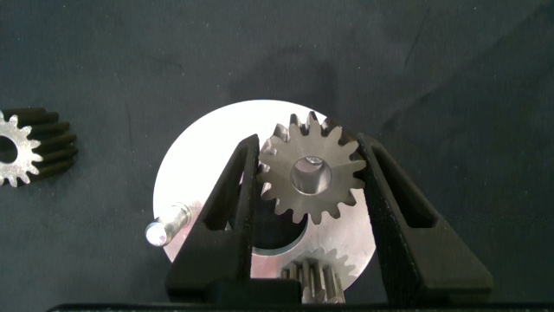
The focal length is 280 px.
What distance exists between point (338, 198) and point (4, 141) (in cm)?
18.0

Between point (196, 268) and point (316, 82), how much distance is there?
0.118 meters

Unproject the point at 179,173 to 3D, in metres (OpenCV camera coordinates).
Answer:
(-0.059, 0.010, 0.164)

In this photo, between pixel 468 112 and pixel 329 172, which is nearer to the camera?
pixel 329 172

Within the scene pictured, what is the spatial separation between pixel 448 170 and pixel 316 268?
9.6cm

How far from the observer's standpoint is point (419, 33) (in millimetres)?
146

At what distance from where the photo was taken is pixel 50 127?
0.517ft

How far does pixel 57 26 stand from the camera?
0.513ft

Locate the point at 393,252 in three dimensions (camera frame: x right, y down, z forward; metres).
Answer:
(0.032, 0.027, 0.079)

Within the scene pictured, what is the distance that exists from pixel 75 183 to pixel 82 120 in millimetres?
41

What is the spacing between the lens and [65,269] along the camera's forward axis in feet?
0.634

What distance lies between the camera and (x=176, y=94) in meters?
0.161

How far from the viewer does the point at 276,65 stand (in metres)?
0.154

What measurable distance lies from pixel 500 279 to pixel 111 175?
25.3cm

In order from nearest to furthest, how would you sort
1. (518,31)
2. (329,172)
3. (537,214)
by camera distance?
(329,172)
(518,31)
(537,214)

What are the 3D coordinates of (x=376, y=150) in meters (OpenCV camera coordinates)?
(0.036, -0.002, 0.105)

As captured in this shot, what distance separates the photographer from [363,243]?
17.0 cm

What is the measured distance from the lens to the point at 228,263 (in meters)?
0.067

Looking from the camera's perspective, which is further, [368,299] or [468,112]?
[368,299]

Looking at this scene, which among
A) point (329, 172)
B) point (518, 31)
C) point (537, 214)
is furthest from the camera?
point (537, 214)

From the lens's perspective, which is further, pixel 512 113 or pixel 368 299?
pixel 368 299

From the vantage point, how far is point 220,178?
0.305ft

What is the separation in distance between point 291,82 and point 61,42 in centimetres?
13.3
